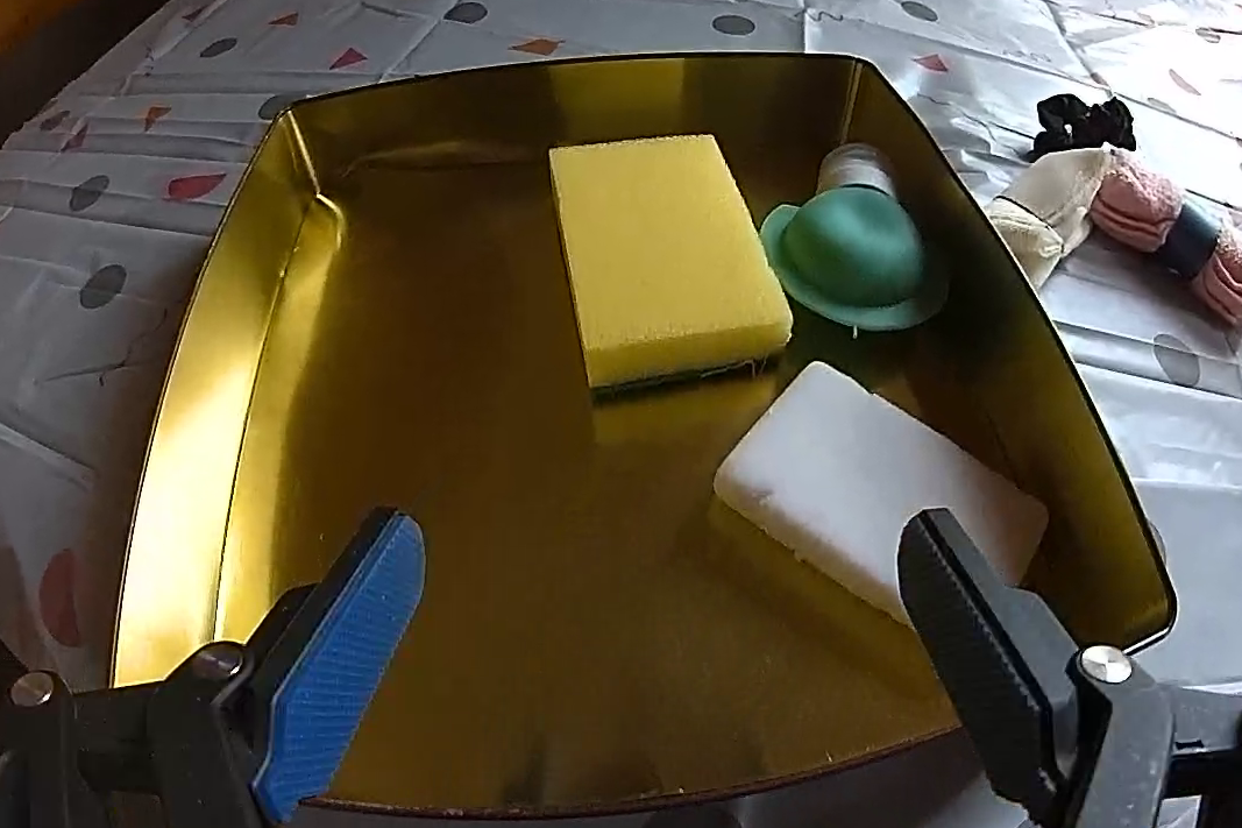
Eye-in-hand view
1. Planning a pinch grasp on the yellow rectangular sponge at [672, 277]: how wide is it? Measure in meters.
0.07 m
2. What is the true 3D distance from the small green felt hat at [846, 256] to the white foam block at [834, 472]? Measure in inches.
3 in
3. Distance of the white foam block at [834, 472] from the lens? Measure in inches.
8 in
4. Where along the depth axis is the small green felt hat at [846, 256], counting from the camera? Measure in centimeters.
25 cm
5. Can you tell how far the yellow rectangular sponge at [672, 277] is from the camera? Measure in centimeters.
24 cm
